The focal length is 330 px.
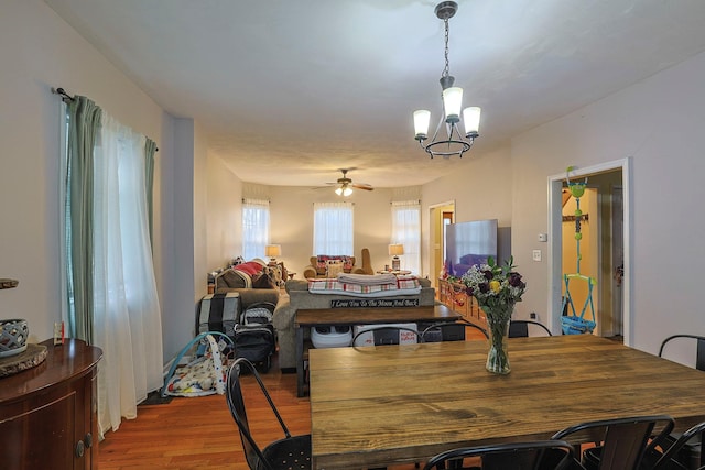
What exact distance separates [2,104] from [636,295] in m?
4.34

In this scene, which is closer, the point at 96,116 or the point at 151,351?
the point at 96,116

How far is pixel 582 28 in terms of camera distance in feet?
6.43

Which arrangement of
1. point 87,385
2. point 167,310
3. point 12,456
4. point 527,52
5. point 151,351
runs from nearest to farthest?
point 12,456
point 87,385
point 527,52
point 151,351
point 167,310

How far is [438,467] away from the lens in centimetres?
155

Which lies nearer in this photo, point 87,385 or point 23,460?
point 23,460

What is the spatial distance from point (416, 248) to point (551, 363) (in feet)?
21.7

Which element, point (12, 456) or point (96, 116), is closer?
point (12, 456)

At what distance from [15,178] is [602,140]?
14.0ft

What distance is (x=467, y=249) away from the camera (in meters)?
5.41

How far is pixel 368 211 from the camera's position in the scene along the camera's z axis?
8547 millimetres

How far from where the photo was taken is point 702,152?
7.50 feet

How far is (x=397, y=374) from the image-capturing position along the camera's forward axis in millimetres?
1576

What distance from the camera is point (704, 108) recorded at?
2264mm

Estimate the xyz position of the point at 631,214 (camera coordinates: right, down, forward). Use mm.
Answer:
(2347, -176, 2764)

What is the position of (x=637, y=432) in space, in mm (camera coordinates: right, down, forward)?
(923, 639, 1065)

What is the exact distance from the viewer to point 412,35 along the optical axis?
2.04 metres

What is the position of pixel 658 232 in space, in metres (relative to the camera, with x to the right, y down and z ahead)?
(2.38, -0.02, 2.56)

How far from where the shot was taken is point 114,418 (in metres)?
2.24

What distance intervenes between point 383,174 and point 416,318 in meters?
4.20

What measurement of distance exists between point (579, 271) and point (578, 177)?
185 centimetres

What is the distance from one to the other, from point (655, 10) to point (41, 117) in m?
3.42

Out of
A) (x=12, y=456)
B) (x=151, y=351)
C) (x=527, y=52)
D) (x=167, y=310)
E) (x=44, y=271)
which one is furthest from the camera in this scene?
(x=167, y=310)
